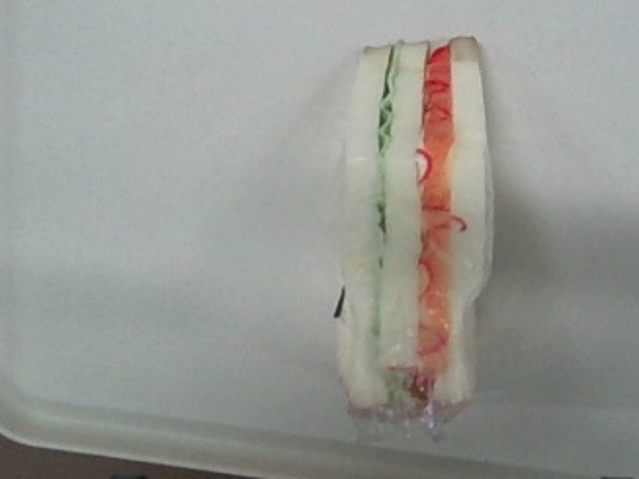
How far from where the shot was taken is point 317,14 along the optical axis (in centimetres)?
30.6

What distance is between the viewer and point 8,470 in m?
0.387

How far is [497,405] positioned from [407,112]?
144 mm

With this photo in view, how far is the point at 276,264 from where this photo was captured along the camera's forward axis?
33.6cm

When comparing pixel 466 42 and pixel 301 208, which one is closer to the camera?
pixel 466 42

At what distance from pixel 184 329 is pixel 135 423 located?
0.054 meters

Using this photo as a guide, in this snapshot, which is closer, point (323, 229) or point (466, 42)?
point (466, 42)

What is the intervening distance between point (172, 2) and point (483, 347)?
0.193 metres

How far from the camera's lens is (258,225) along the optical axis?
333mm

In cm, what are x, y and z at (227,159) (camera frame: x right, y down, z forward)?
(-3.7, -3.4, 32.8)

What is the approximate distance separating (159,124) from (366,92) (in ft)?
0.304

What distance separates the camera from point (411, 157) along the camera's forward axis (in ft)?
0.870

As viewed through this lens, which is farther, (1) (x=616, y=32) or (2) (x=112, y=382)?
(2) (x=112, y=382)

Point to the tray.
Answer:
(159, 0)

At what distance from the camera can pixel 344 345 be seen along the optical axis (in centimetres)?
24.6

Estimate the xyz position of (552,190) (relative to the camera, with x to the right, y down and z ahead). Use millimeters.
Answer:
(97, -21, 307)

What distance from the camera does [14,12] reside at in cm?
32.7

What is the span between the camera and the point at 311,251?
332 millimetres
